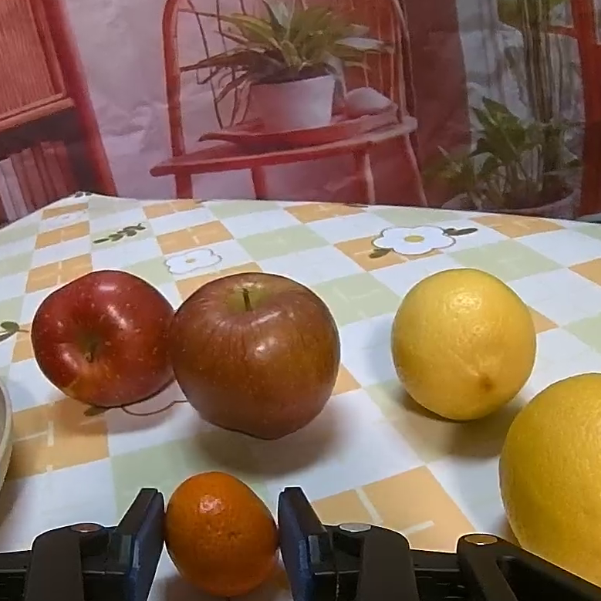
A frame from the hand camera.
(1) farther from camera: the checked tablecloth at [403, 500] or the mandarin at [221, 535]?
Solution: The checked tablecloth is the farther one.
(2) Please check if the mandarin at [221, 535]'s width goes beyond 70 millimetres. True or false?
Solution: False
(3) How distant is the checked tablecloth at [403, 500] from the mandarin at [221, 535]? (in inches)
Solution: About 3.0 inches, straight-line.
